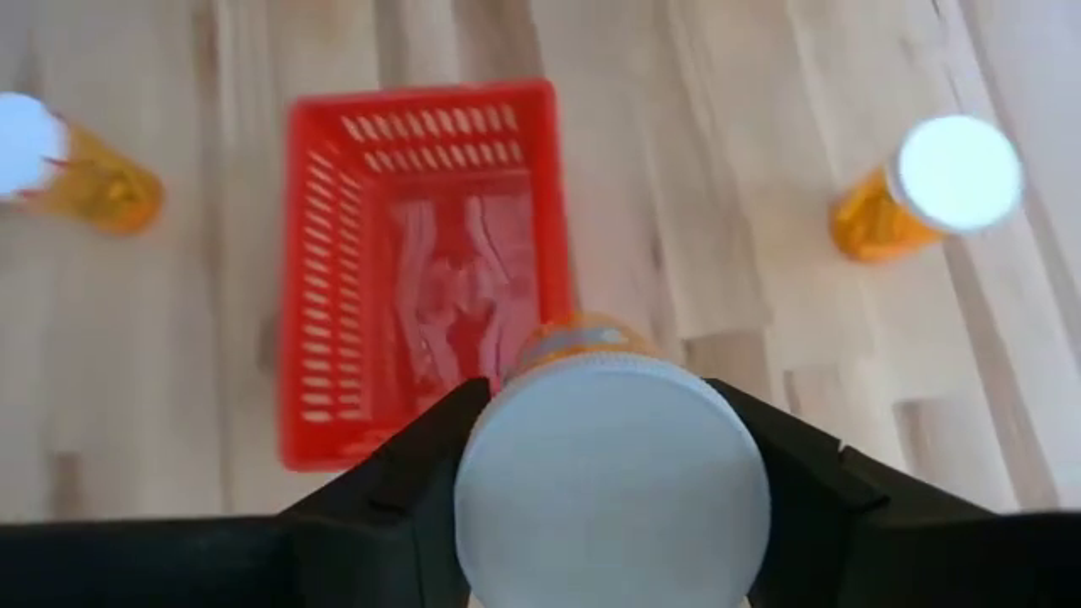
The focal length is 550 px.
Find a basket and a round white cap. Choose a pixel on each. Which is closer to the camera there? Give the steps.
Basket: pixel (429, 277), depth ≈ 26.9 cm
Round white cap: pixel (31, 129), depth ≈ 22.1 cm
Compare the depths: 22.1 < 26.9
Closer to the camera: round white cap
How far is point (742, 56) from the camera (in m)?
0.287
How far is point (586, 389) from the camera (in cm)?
7.1
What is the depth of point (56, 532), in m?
0.035
